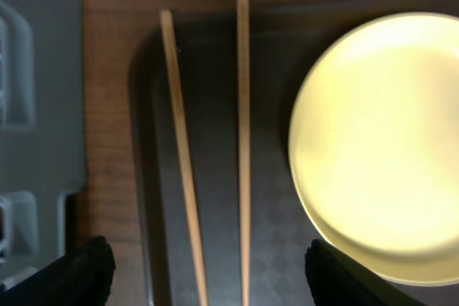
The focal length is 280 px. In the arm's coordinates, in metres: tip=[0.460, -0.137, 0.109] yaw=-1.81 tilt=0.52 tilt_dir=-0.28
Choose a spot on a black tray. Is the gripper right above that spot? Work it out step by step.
Black tray: at (295, 30)
Spot straight below the gripper: (203, 209)
Offset right in the picture ≈ 0.068 m
Offset up in the picture ≈ 0.137 m
Picture right, in the arm's axes = (cos(yaw), sin(yaw)) = (cos(-1.81), sin(-1.81)) = (-0.237, -0.972)
Picture up, in the arm's axes = (-sin(yaw), cos(yaw)) = (0.972, -0.237)
Move = offset right × picture right + offset up × picture up = 0.068 × (-0.237, -0.972) + 0.137 × (0.972, -0.237) = (0.117, -0.099) m
Target = tip + move = (0.460, -0.137) + (0.117, -0.099) = (0.577, -0.236) m
Length of the move = √(0.117² + (-0.099)²) = 0.153 m
Lined up (within 0.02 m)? 0.153 ≥ 0.02, so no
